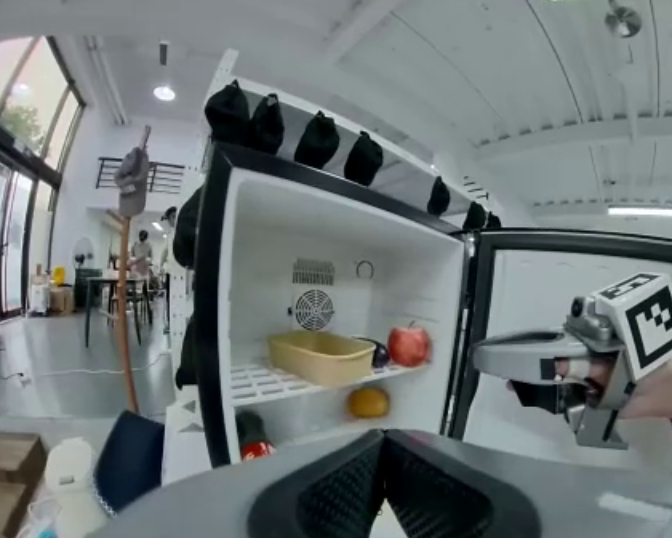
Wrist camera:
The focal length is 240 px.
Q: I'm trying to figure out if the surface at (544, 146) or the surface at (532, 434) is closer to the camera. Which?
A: the surface at (532, 434)
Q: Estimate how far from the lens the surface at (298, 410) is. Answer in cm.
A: approx. 46.1 cm
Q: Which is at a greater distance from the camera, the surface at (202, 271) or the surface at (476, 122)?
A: the surface at (476, 122)
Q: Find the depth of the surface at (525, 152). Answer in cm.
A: approx. 204.0 cm
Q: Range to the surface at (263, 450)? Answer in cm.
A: approx. 29.5 cm
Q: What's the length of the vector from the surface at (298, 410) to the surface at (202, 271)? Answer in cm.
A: approx. 39.0 cm
